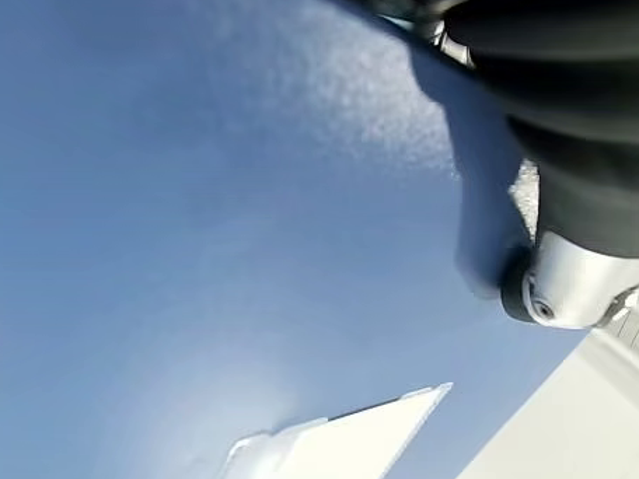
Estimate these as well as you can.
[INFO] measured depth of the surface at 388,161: 67 millimeters.
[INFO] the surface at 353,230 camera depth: 72 millimeters.
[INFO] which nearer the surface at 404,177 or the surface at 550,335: The surface at 404,177.
